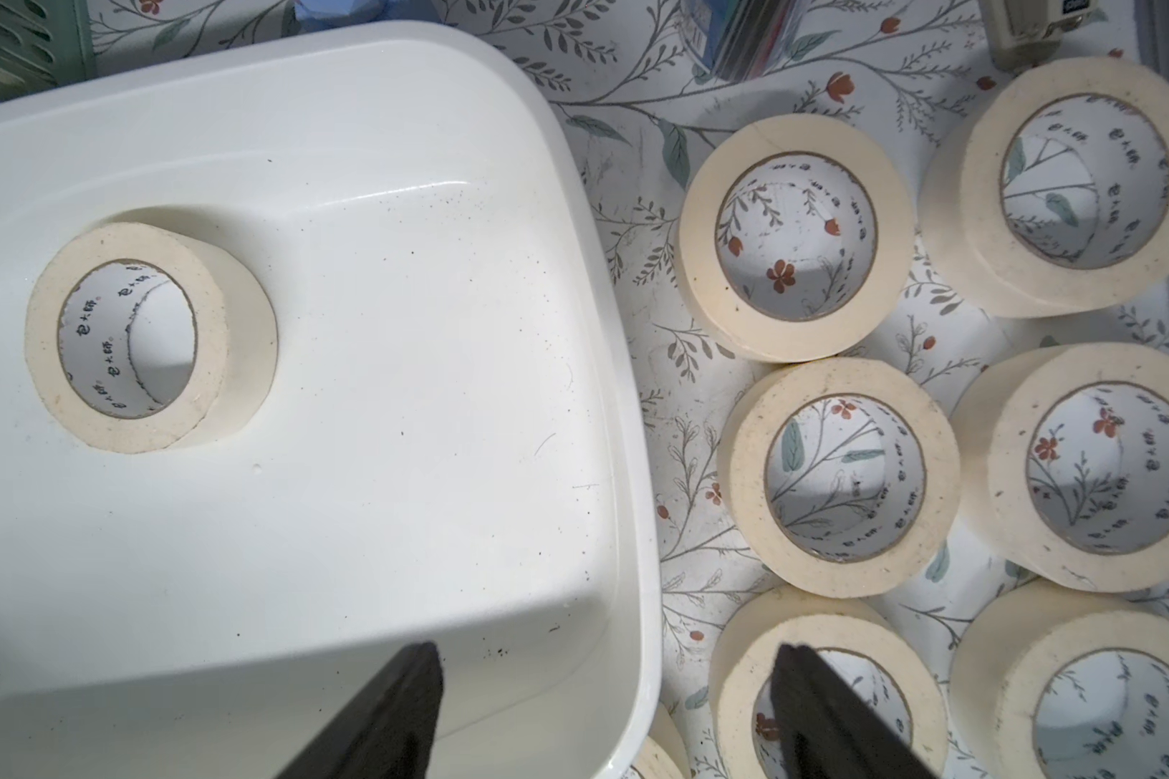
<question>How far should the jaws open to grab the roll at (796,220)? Measure in cm.</question>
<answer>11.8</answer>
